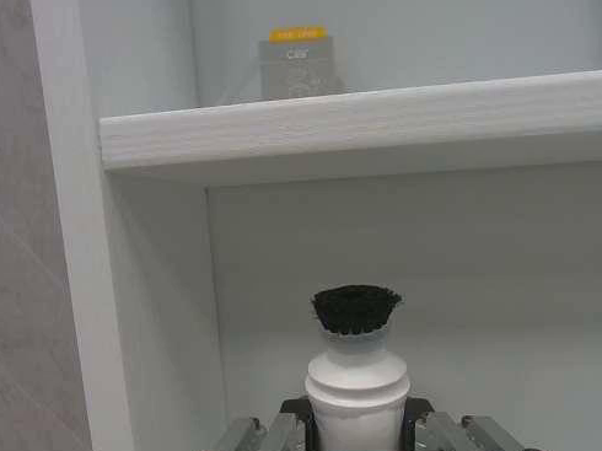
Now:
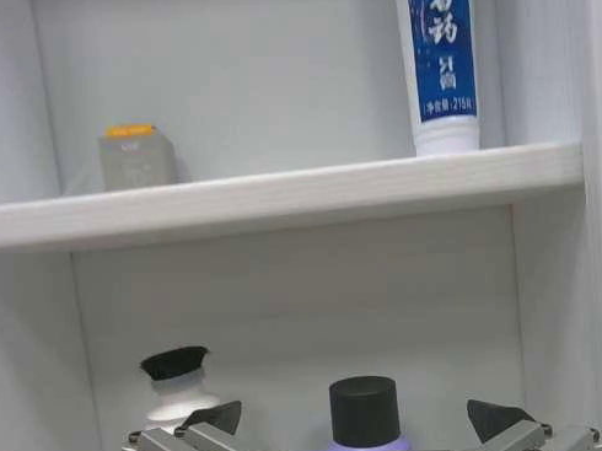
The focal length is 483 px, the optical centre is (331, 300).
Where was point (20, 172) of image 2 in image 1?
[165, 84]
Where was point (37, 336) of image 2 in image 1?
[176, 279]
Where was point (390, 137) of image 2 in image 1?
out of view
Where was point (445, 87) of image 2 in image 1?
out of view
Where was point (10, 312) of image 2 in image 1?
[154, 249]
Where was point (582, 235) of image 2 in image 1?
out of view
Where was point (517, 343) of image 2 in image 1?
out of view
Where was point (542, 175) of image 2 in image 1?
out of view
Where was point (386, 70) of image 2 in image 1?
out of view
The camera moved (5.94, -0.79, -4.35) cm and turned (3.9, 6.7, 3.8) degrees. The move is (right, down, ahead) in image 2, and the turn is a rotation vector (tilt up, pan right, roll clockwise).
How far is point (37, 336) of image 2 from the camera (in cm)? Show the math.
Match in image 1: (176, 279)
Lens distortion: small
Without the rotation = (176, 279) rotated by (-3.9, -6.7, -3.8) degrees = (111, 324)
Parallax in x = 111 − 37 = 74 px
Pixels from centre = 111 − 331 = -220 px
Depth = (focal length × move right − pixels from centre × move ahead) ÷ parallax = (483 × 5.94 − (-220) × (-4.35)) ÷ 74 = (2869.02 − 957) ÷ 74 = 1912.02 ÷ 74 = 25.8 cm
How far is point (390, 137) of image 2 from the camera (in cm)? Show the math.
Match in image 1: out of view, so can't triangulate
Depth ≈ 28.0 cm
